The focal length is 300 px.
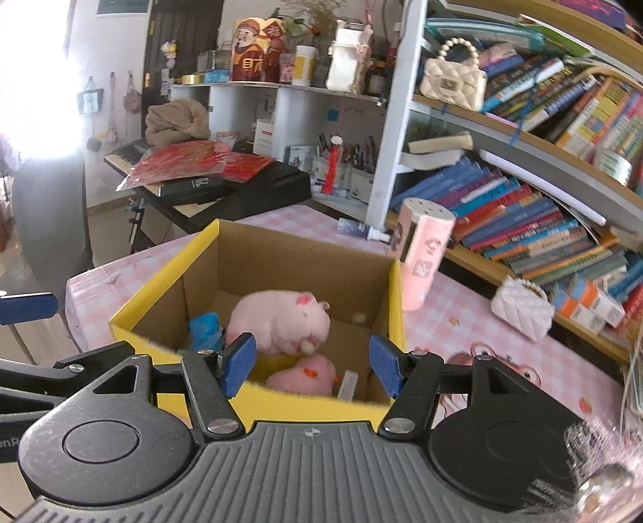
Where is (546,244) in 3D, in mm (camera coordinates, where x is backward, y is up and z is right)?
(-481, 47, 490)

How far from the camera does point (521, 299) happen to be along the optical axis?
1.420ft

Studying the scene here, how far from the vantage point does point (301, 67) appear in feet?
2.31

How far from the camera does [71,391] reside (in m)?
0.09

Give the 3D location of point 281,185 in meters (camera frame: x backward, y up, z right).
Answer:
(-0.725, 0.203, -0.073)

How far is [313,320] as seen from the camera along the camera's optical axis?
278 millimetres

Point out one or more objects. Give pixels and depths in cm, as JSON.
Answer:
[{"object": "pink cylindrical holder", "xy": [422, 257], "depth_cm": 40.2}, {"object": "small spray bottle", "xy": [360, 231], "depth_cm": 62.9}, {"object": "pink plush pig", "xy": [277, 322], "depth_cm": 28.0}, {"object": "white quilted purse", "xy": [523, 309], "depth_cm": 41.8}, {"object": "yellow-edged cardboard box", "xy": [141, 293], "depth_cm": 23.8}, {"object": "small white box", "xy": [348, 384], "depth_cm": 29.4}]

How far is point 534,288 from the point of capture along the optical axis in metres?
0.49

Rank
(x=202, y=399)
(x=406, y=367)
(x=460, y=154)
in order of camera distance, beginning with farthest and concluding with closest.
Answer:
(x=460, y=154) → (x=406, y=367) → (x=202, y=399)

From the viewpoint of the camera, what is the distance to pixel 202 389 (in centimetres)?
7.1

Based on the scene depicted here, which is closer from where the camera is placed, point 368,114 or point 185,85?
point 368,114

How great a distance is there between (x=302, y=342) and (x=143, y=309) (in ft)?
0.50

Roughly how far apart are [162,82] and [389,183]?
2.00 m

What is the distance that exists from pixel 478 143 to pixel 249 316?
0.60m

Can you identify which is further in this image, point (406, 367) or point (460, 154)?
point (460, 154)

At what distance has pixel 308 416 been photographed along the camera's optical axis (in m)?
0.18

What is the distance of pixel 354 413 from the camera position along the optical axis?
0.588 feet

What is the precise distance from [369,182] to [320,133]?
12.50 inches
